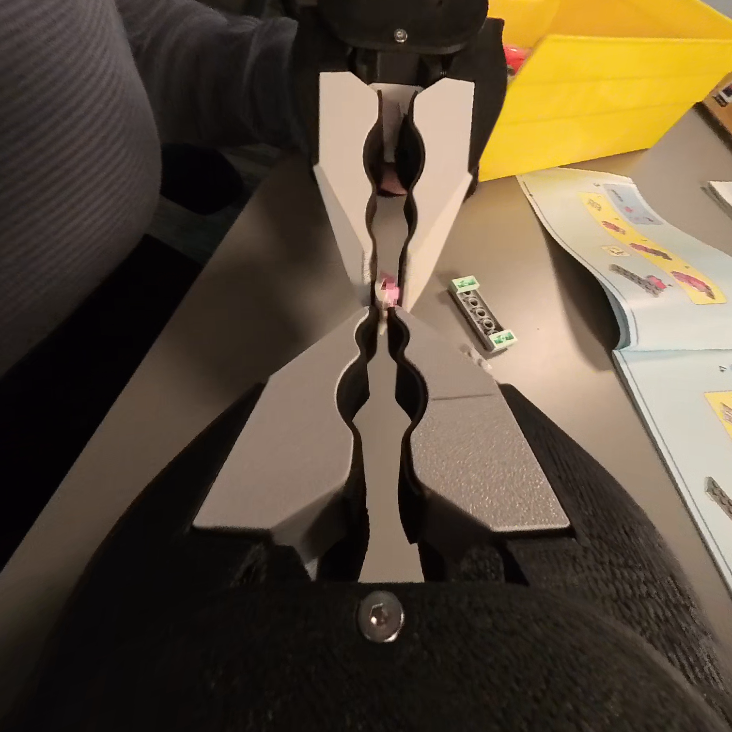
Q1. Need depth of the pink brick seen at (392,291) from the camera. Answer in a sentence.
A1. Seen from the camera, the pink brick seen at (392,291) lies at a depth of 150 mm.

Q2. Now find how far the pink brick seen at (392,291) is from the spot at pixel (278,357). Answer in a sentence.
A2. The estimated distance from the pink brick seen at (392,291) to the spot at pixel (278,357) is 68 mm.

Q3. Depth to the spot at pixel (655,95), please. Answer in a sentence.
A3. The distance between the camera and the spot at pixel (655,95) comes out to 289 mm.

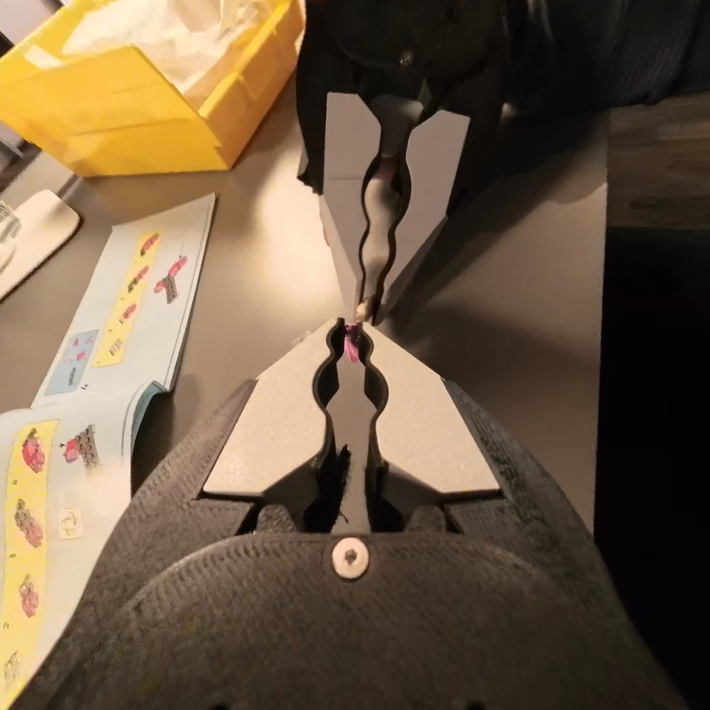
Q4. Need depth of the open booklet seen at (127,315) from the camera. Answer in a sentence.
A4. Seen from the camera, the open booklet seen at (127,315) lies at a depth of 246 mm.

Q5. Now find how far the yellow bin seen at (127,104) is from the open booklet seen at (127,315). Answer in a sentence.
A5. The estimated distance from the yellow bin seen at (127,104) to the open booklet seen at (127,315) is 182 mm.

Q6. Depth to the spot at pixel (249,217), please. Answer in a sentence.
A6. The distance between the camera and the spot at pixel (249,217) comes out to 258 mm.

